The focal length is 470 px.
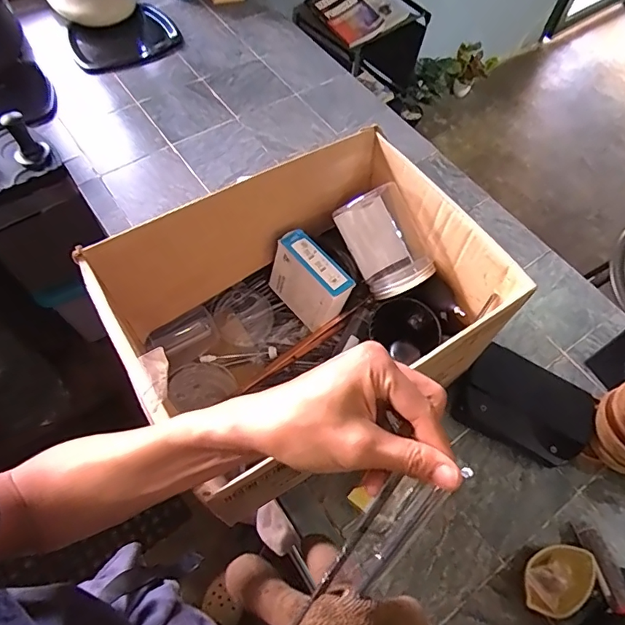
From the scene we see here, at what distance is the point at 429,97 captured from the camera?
2498mm

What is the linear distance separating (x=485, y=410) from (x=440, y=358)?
23.1cm

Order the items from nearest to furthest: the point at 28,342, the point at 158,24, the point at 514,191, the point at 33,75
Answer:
the point at 33,75
the point at 158,24
the point at 28,342
the point at 514,191

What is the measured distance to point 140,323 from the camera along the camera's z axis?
59.9cm

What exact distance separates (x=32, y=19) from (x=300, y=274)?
3.636 feet

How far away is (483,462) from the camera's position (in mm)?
664

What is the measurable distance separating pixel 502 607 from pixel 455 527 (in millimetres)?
99

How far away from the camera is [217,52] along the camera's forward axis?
3.925ft

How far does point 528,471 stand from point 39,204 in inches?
39.74

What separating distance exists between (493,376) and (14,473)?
58.0 centimetres

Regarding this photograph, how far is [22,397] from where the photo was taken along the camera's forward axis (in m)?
1.465

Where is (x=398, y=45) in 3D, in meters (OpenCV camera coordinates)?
(0.337, -1.042, 1.852)

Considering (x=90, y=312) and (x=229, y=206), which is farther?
(x=90, y=312)

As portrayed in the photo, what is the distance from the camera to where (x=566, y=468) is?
0.668m

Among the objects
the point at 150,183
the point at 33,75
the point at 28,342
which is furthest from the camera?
the point at 28,342

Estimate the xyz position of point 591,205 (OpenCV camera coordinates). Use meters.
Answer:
(1.409, -0.542, 2.393)

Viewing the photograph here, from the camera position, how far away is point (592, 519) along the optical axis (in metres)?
0.637

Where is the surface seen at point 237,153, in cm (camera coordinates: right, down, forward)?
(-15.3, -32.6, 97.0)

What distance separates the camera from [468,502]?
0.637 meters

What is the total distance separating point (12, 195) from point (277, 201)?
0.600m

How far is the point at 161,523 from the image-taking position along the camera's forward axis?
1.518 meters

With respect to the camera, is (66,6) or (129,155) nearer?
(129,155)

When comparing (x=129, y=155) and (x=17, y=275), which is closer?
(x=129, y=155)
